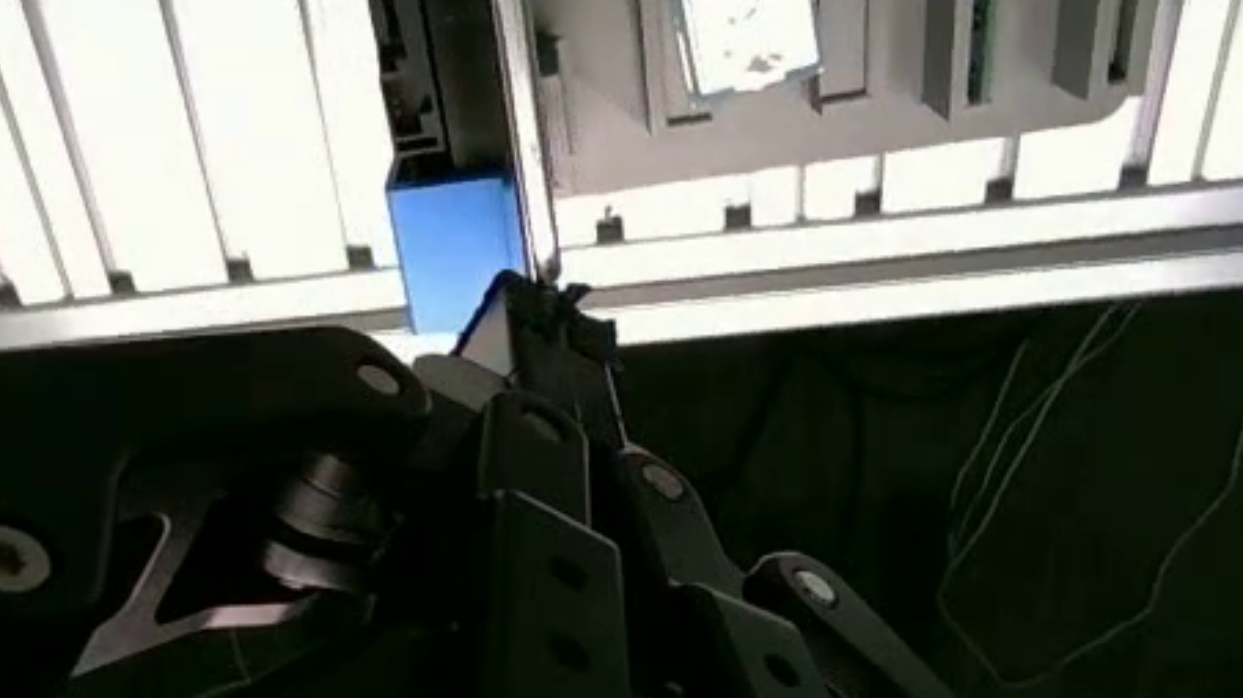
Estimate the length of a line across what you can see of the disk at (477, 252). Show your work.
True size ≈ 2.0 cm
Edges: (399, 263), (522, 246)
Size in the image = √((522 − 399)² + (263 − 246)²) = 124 px
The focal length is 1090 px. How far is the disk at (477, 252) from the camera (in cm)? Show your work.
Distance from the camera = focal length × true size ÷ size in the image = 1090 × 2.0 ÷ 124 = 17.6 cm
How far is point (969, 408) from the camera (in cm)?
129.1
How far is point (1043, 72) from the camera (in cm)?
30.2
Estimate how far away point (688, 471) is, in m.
1.336
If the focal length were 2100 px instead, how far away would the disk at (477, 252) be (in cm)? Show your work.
Distance from the camera = focal length × true size ÷ size in the image = 2100 × 2.0 ÷ 124 = 33.9 cm
